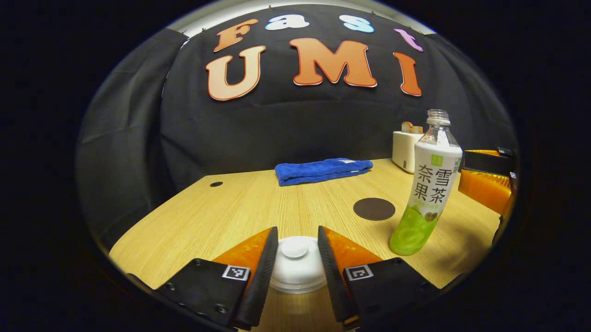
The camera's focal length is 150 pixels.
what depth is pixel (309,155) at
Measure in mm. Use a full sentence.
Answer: Along the camera's viewing axis, pixel (309,155) is 643 millimeters out.
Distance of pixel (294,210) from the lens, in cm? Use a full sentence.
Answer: The z-distance from the camera to pixel (294,210) is 34.7 centimeters.
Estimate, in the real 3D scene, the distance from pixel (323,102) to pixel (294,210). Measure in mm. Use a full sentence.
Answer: The segment joining pixel (323,102) and pixel (294,210) has a length of 490 millimeters.
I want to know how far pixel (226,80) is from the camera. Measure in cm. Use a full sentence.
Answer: Pixel (226,80) lies at roughly 52.6 centimeters from the camera.
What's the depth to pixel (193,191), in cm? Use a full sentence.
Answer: The z-distance from the camera to pixel (193,191) is 48.4 centimeters.
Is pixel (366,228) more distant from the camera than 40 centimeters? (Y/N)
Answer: N
